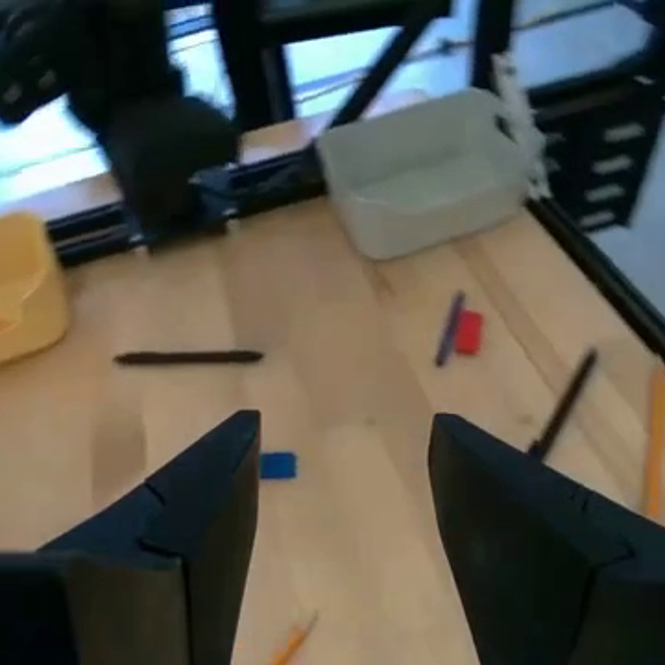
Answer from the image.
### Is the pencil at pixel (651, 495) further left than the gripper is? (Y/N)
N

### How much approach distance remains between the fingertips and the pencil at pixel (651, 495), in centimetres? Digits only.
25.2

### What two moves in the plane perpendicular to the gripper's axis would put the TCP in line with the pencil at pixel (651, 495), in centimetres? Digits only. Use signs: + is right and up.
(23.6, -18.7)

